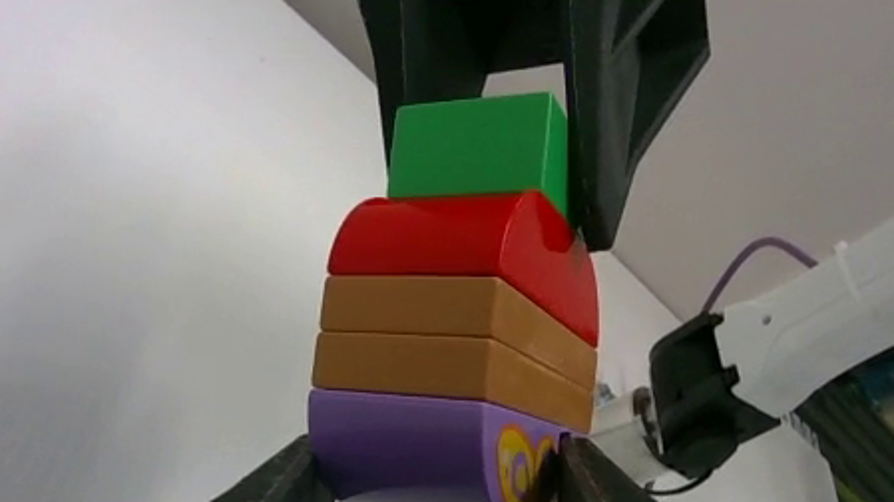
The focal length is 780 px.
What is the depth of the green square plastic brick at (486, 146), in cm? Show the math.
Physical size: about 3.3 cm
Edges: (393, 138), (566, 154)
Size in pixels = sqrt((566 - 393)^2 + (154 - 138)^2) = 174 px
Distance from the camera = focal length * physical size / size in pixels = 780 * 3.3 / 174 = 14.8 cm
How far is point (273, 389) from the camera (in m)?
0.429
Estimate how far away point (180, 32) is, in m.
0.497
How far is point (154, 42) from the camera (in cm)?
47.5
